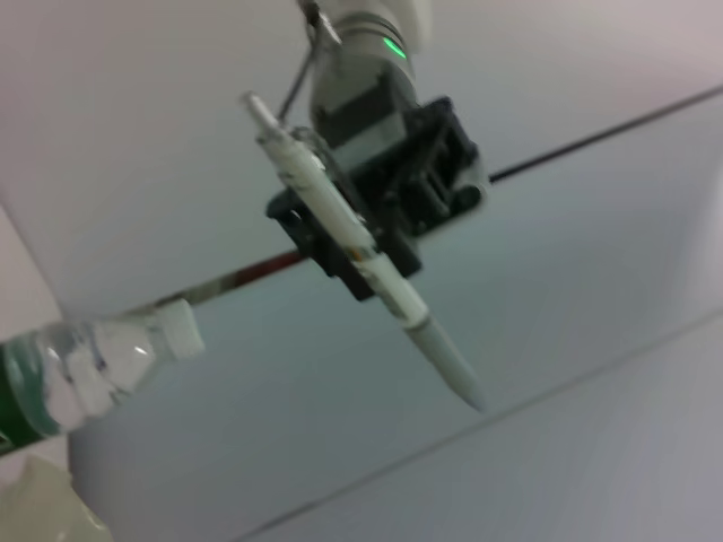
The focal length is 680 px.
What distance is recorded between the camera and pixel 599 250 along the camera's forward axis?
80.7 centimetres

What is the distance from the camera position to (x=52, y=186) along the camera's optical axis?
80.6cm

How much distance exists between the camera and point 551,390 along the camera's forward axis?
0.654m

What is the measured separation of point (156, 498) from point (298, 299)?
31.4cm

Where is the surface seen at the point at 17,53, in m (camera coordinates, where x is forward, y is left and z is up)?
(0.730, 0.372, 0.232)

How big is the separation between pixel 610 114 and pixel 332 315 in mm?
513

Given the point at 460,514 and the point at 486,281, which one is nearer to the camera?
the point at 460,514

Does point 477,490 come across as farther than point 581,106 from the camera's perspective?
No

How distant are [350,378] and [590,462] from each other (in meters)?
0.263

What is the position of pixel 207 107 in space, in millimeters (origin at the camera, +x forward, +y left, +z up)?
(821, 193, 197)

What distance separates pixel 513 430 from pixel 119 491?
386 millimetres

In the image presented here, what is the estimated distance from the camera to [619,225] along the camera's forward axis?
837 millimetres

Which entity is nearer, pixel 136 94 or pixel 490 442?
pixel 490 442

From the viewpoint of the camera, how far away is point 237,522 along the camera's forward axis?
612 millimetres

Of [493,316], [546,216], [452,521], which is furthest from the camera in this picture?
[546,216]

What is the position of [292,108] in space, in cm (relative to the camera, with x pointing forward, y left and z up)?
(84.8, 9.6, 20.2)

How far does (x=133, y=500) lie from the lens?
66.2 cm

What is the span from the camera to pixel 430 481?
602 millimetres

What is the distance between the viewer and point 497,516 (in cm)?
55.9

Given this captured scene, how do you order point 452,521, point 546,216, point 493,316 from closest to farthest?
1. point 452,521
2. point 493,316
3. point 546,216

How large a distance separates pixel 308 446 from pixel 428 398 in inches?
5.01

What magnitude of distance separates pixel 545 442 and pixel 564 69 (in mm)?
560

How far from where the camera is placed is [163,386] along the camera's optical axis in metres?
0.804
